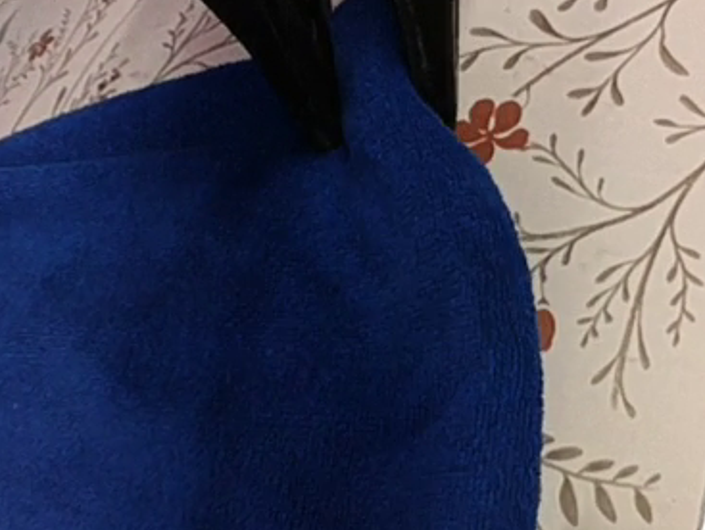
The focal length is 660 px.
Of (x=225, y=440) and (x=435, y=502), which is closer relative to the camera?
(x=435, y=502)

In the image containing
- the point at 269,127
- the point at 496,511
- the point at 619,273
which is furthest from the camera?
the point at 269,127

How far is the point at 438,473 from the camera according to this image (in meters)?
0.107

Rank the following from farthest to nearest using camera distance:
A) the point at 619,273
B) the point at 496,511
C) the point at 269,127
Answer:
the point at 269,127
the point at 619,273
the point at 496,511

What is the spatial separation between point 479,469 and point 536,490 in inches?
0.42

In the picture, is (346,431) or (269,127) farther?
(269,127)

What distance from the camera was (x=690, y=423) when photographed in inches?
4.22

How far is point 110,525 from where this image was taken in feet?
0.430

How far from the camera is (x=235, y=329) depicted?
137mm

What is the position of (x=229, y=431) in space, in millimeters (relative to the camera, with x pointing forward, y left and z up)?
(129, 25, -33)

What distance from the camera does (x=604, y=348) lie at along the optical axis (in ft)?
0.389

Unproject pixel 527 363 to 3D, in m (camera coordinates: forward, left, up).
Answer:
(0.109, -0.030, -0.017)

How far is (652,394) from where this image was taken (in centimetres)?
11.2

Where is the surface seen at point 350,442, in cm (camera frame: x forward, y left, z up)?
(11.8, 0.1, -3.3)

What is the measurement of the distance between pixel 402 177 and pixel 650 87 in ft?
0.209

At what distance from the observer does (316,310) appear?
0.430ft

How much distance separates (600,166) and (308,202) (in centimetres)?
6.4

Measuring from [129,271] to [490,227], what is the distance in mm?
87

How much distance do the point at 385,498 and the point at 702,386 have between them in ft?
0.205

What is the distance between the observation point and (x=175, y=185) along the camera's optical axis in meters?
0.159

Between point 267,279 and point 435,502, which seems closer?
point 435,502

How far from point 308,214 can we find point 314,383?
3.7cm

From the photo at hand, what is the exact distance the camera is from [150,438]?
0.135 metres
